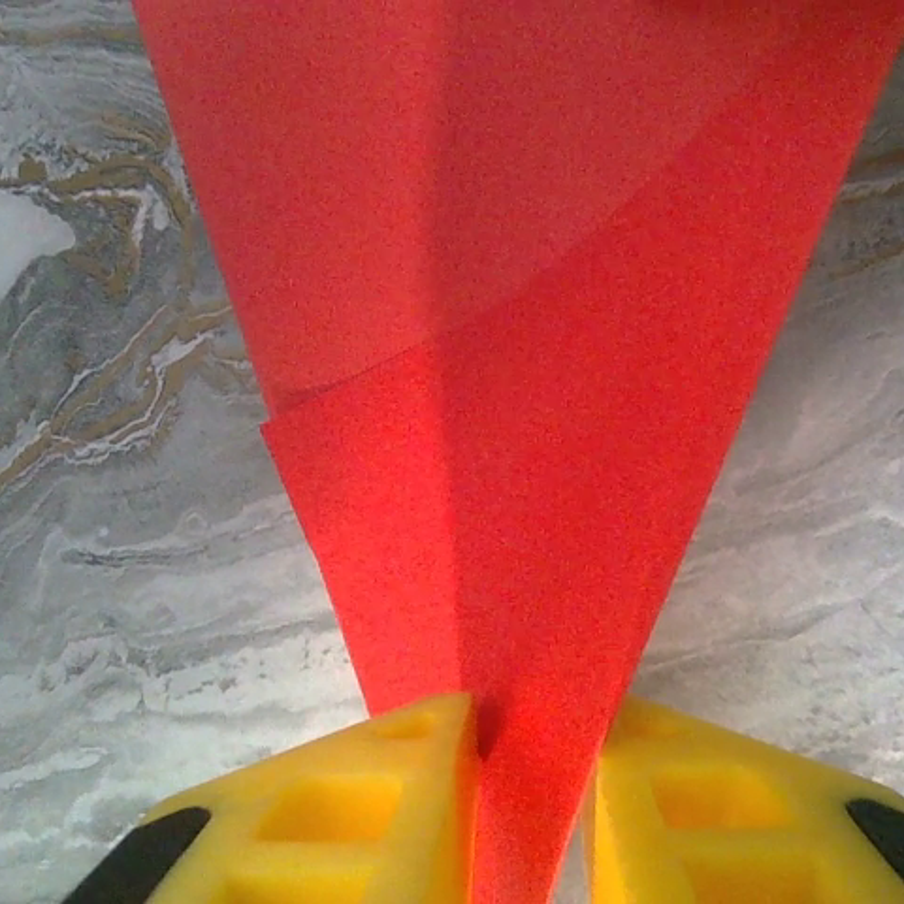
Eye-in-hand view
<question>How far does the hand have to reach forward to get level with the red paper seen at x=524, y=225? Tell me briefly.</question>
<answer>Looks like 3.7 centimetres.</answer>
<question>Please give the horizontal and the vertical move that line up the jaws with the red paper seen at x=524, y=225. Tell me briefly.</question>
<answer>0.0 centimetres right and 5.6 centimetres up, then it's aligned.</answer>
